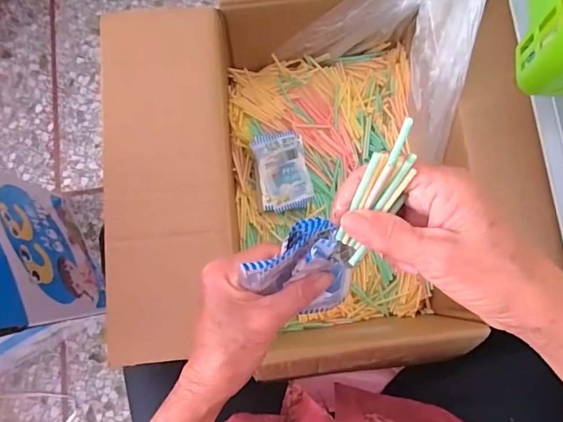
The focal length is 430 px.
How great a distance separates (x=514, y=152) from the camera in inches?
17.65

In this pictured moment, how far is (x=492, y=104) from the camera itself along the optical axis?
0.461 m

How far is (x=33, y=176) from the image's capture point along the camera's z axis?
41.76 inches

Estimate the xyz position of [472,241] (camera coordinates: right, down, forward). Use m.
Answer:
(0.097, 0.015, 0.218)

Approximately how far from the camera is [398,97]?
60.6 centimetres

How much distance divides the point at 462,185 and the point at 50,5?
1.277 metres

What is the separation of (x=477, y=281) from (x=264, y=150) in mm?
413

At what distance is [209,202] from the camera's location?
44.9 centimetres

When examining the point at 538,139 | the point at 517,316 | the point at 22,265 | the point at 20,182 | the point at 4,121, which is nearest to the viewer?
the point at 517,316

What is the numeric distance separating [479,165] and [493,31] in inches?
5.72

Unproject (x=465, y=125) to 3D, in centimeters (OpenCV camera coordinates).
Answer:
(20.2, -9.4, 47.2)

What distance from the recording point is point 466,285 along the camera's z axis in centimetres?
21.8

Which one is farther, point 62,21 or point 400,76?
point 62,21

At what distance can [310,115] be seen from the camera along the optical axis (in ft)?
2.090

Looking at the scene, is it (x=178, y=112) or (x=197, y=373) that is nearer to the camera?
(x=197, y=373)

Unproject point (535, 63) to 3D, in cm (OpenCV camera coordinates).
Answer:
(21.2, -12.3, 35.9)

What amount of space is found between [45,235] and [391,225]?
77.9 centimetres

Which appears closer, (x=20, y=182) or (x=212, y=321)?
(x=212, y=321)

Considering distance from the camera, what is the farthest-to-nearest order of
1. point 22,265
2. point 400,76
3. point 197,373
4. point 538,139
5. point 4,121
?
point 4,121
point 22,265
point 400,76
point 538,139
point 197,373

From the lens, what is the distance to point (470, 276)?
0.215 metres

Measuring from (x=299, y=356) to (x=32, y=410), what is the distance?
2.808 ft

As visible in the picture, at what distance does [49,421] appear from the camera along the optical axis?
0.977 meters

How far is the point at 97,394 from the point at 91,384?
27 millimetres
